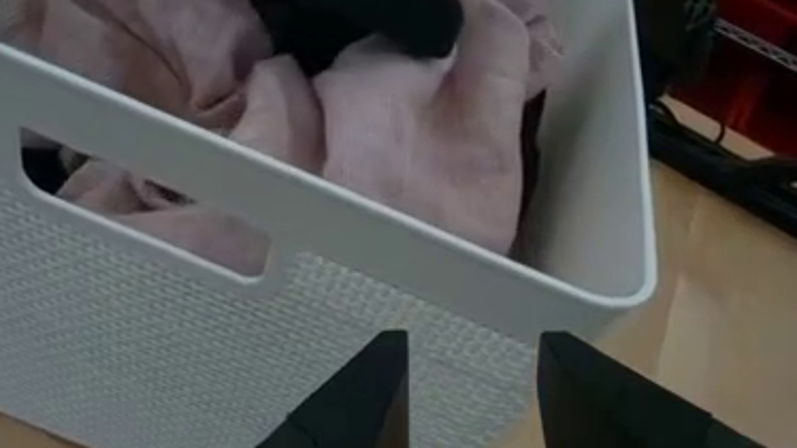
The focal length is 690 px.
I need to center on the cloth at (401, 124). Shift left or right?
left
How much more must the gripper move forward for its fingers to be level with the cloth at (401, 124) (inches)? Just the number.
7
